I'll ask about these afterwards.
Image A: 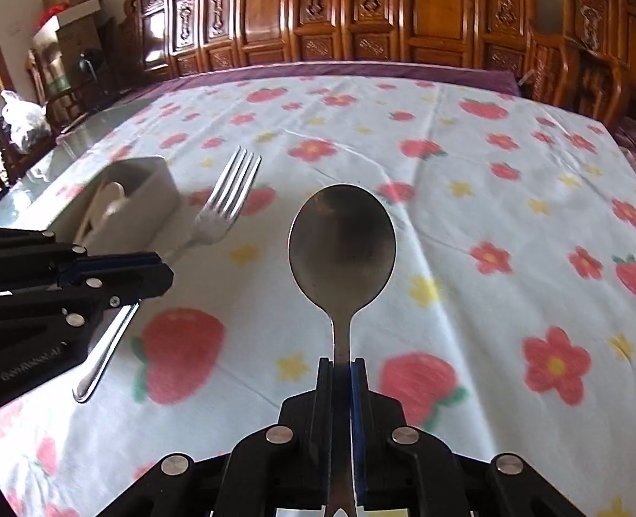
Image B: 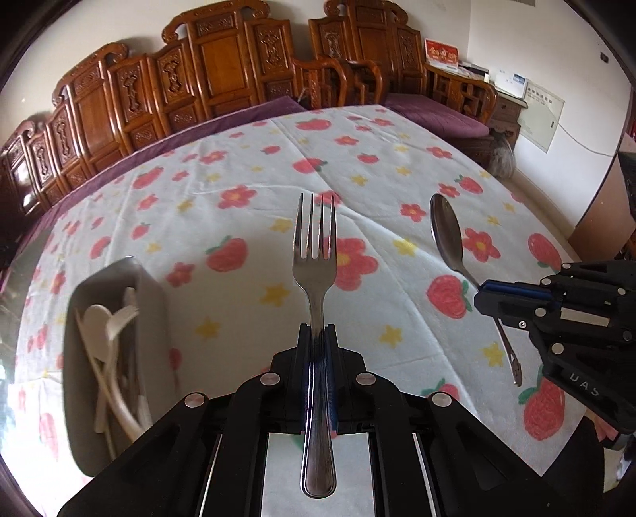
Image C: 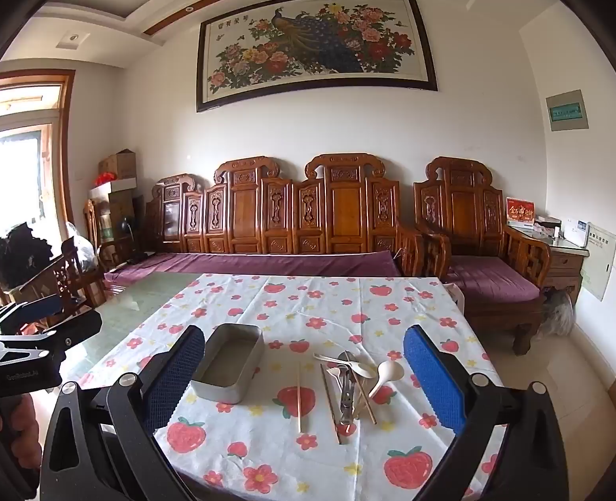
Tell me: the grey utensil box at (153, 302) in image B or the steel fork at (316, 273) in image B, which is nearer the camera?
the steel fork
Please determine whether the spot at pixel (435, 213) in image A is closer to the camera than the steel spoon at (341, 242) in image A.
no
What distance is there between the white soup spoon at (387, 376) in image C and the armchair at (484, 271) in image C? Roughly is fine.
43 inches
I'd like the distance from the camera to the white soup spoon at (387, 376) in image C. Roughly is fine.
16 inches
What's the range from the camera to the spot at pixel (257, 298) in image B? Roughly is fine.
9 inches
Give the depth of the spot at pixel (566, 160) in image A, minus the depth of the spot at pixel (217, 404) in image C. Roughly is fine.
-2 inches
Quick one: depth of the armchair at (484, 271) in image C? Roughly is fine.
43 inches
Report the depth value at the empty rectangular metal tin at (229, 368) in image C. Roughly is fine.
19 inches
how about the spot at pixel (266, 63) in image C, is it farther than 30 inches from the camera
yes
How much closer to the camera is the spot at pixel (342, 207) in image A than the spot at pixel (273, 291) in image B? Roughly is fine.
4 inches
